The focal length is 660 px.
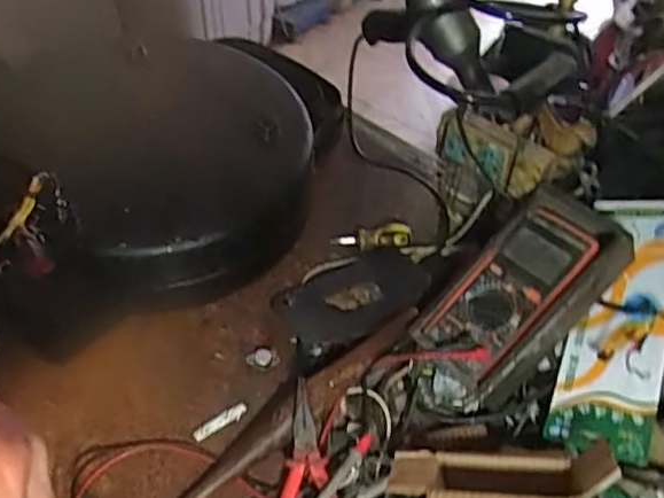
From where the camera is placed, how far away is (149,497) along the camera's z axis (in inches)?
22.19

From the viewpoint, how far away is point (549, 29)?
0.560m

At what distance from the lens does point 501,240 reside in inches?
25.40

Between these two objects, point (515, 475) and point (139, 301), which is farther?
point (139, 301)

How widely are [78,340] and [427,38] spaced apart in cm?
44.3

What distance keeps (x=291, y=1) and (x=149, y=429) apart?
168.0 cm

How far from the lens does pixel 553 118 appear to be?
662 mm

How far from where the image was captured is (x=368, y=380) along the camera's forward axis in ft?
2.033

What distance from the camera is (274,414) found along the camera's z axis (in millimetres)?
575

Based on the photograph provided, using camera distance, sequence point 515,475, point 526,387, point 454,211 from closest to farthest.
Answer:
point 515,475 → point 526,387 → point 454,211

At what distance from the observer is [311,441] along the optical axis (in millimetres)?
557

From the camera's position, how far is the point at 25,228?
0.570m

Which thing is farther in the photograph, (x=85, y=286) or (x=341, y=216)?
(x=341, y=216)

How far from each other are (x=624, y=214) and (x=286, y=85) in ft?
1.270

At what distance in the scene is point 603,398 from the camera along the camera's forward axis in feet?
1.844

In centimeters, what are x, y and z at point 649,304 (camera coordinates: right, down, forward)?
(28.2, 4.9, 57.2)

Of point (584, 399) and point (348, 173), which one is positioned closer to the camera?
point (584, 399)

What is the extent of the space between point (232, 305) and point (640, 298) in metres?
0.394

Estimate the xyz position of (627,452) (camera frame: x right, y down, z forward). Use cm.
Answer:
(24.5, 16.8, 53.4)

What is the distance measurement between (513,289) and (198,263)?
0.294m

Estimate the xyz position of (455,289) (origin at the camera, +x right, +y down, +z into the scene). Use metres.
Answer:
(0.121, 0.040, 0.639)

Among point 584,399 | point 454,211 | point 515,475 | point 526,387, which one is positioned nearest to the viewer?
point 515,475

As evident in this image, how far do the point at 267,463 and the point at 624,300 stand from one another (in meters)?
0.354
